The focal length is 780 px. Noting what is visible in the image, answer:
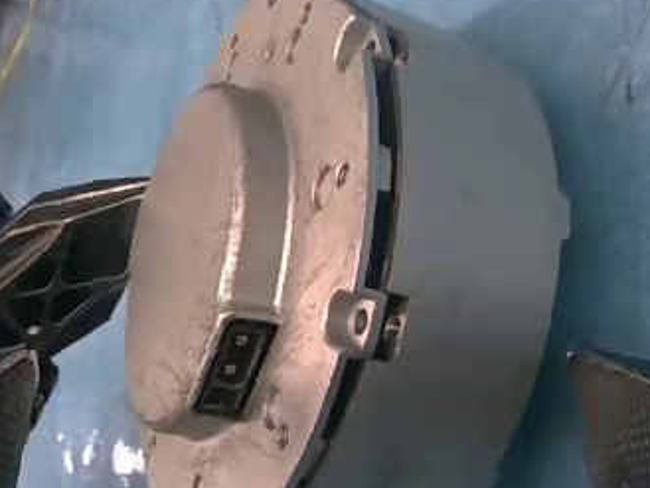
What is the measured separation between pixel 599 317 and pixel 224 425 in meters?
0.054

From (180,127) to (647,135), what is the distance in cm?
6.9

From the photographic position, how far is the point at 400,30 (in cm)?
10.1

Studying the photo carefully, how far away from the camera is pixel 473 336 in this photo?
95 mm

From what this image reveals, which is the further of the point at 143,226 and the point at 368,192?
the point at 143,226

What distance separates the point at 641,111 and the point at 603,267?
22 mm

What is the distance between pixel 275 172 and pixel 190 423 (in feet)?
0.124

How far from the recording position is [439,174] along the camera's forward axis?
9.3 cm

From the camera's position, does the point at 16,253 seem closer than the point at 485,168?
No

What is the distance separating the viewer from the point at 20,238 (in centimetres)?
15.1

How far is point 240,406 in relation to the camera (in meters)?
0.103

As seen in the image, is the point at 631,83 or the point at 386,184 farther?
the point at 631,83

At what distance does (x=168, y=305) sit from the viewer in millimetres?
114

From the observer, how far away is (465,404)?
97 millimetres

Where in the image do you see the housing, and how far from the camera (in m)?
(457,265), 0.093 m

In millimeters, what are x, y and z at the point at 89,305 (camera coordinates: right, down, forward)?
(-49, 13, 157)

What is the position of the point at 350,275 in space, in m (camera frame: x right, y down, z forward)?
(0.003, 0.004, 0.087)

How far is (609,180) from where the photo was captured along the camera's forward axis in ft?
0.381

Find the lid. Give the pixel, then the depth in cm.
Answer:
(220, 265), 10.0 cm
